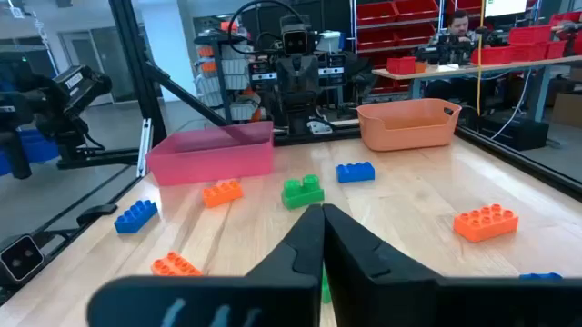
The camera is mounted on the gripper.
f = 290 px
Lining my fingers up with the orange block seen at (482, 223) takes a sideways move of 20.7 centimeters right.
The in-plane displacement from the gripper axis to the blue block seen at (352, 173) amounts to 9.1 centimeters right and 13.5 centimeters down.
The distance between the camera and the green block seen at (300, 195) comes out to 44.8 centimeters.
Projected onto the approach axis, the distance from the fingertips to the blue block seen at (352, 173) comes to 37.2 centimeters.
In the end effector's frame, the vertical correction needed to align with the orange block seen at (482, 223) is 12.6 centimeters down.
